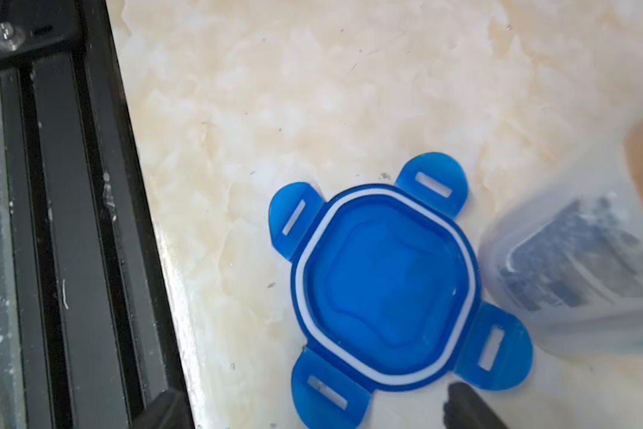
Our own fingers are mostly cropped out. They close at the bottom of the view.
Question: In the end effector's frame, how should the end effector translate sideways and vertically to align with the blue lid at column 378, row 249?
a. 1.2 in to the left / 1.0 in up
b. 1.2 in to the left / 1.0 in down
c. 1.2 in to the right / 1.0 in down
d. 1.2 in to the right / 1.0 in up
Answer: c

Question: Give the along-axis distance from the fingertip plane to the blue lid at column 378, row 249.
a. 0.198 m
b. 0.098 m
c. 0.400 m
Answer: b

